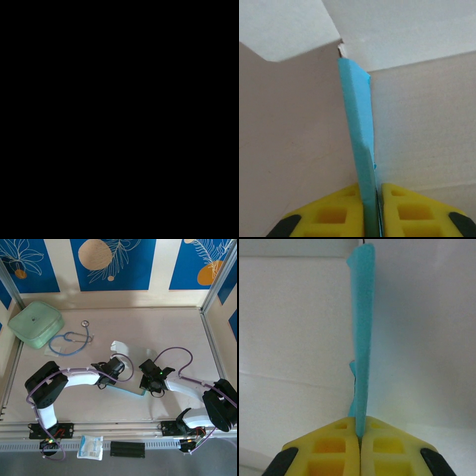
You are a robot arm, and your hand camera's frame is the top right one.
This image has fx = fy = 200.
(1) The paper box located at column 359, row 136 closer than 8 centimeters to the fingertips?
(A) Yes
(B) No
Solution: A
